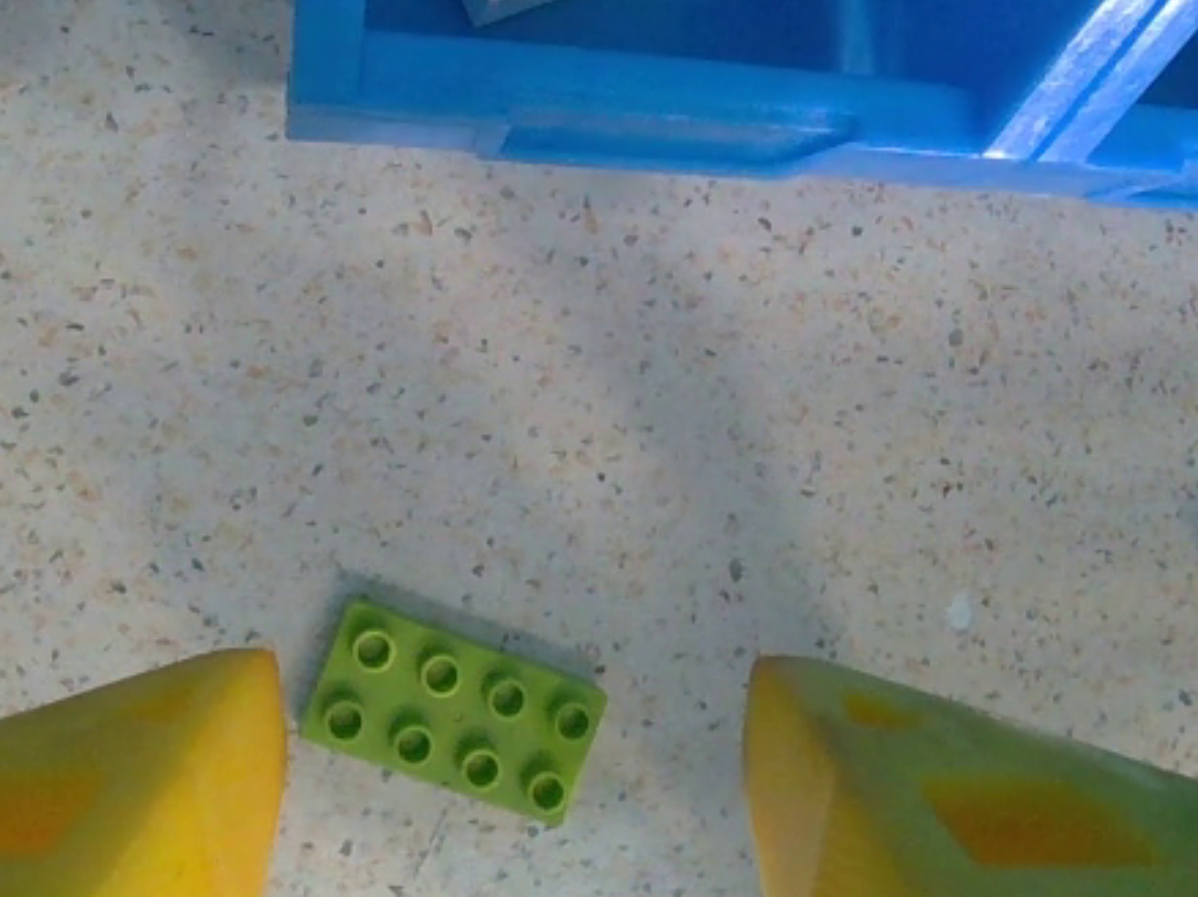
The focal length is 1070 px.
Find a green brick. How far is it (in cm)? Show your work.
Location: (463, 717)
Edge pixels: (325, 666), (584, 761)
Span in the image = √((584 − 325)² + (761 − 666)²) = 276 px
True span ≈ 6.2 cm
Depth = focal length × true span / span in the image = 1070 × 6.2 / 276 = 24.0 cm
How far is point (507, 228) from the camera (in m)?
0.26
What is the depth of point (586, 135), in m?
0.22
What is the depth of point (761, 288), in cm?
26.8
